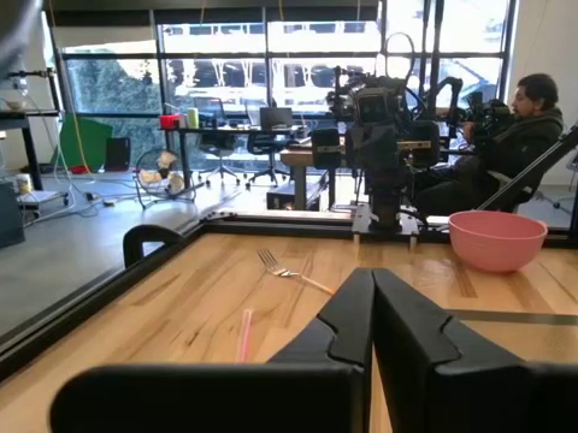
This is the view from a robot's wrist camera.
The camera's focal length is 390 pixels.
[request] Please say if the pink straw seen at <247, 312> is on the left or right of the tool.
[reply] left
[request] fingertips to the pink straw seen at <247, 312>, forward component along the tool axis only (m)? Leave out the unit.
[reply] 0.336
